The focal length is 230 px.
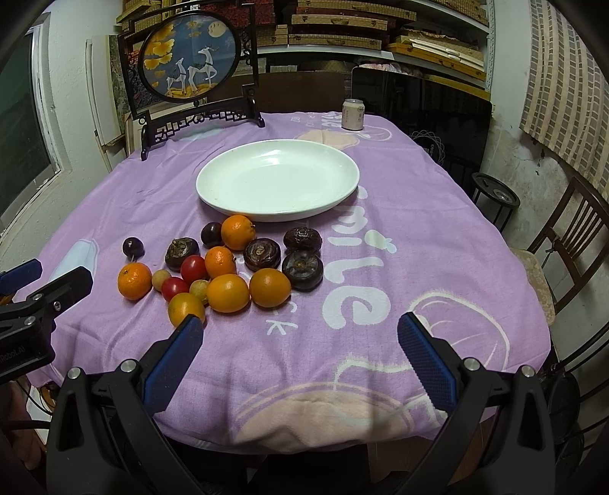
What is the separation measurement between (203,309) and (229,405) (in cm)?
8.8

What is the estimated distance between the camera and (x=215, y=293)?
0.638ft

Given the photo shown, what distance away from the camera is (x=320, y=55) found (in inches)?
40.53

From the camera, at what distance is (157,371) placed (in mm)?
62

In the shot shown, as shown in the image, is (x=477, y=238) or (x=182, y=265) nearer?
(x=182, y=265)

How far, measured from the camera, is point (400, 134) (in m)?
0.584

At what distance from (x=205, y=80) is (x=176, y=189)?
0.421 metres

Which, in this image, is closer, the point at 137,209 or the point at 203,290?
the point at 203,290

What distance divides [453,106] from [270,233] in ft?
4.785

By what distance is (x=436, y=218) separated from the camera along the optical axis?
0.307 metres

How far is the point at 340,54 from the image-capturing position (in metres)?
1.013

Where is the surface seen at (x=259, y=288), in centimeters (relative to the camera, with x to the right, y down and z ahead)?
(-3.7, 3.5, 20.2)

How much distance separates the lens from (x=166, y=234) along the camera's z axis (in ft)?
0.949

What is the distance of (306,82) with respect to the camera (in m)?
1.089

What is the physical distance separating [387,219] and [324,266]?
12.3cm

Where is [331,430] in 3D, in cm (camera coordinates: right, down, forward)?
(2.2, 13.4, 13.3)

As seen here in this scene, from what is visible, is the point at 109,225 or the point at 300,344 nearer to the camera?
the point at 300,344

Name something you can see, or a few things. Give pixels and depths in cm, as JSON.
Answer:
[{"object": "can", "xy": [353, 114], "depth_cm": 57.1}, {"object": "purple tablecloth", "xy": [438, 248], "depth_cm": 26.3}]
